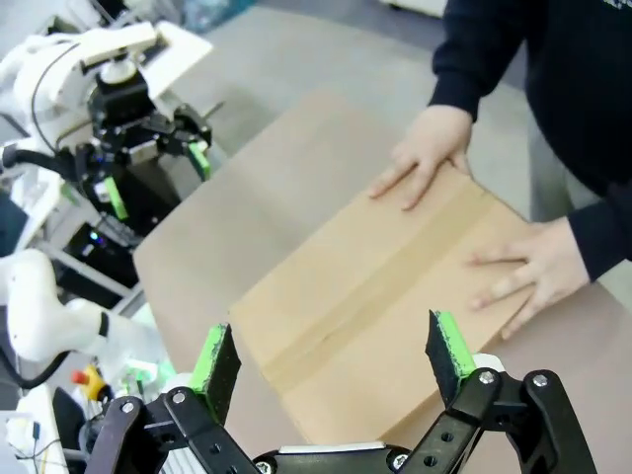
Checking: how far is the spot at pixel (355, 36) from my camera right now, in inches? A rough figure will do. 88 in
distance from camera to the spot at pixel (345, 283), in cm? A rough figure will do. 42 cm
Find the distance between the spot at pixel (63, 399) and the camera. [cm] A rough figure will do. 102 cm
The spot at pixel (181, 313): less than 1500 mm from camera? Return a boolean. true
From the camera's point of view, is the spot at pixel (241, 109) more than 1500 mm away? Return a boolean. true
